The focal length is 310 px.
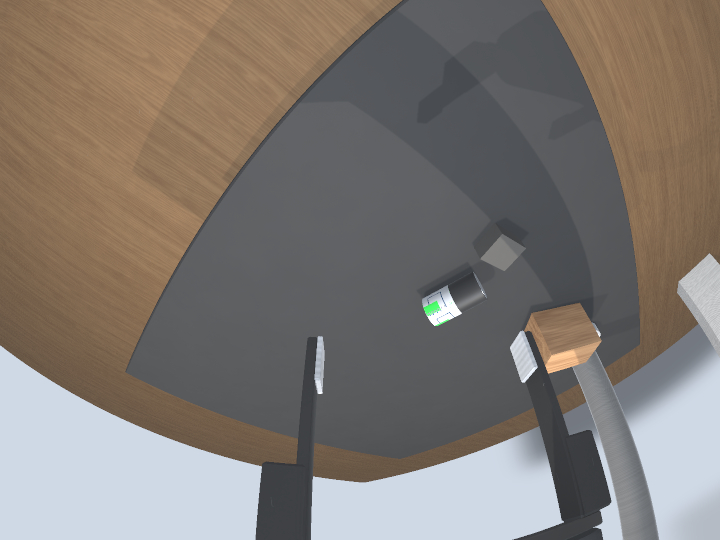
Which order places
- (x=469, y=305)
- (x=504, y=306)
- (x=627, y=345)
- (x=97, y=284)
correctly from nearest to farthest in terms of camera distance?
(x=469, y=305), (x=504, y=306), (x=627, y=345), (x=97, y=284)

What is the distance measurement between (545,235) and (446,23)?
0.22 metres

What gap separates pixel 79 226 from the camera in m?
1.09

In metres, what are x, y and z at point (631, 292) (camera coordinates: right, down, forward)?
(0.430, 0.036, 0.361)

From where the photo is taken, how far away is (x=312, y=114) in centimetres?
19.9

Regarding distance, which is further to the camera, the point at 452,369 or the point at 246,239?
the point at 452,369

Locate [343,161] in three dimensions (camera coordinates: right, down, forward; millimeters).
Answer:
(-12, -82, 225)

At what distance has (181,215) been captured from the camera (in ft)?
3.69

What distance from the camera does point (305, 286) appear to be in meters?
0.31

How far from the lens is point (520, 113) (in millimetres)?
199

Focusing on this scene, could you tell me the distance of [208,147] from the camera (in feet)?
3.12

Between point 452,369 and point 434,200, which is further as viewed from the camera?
point 452,369

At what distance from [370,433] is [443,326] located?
402mm

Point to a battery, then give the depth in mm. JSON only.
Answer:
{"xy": [454, 299], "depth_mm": 295}

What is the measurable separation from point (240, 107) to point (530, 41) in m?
0.95

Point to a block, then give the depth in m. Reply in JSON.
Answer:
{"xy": [499, 247], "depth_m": 0.265}

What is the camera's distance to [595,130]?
0.663ft

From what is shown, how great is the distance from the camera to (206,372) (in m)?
0.43

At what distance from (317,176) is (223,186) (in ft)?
3.23
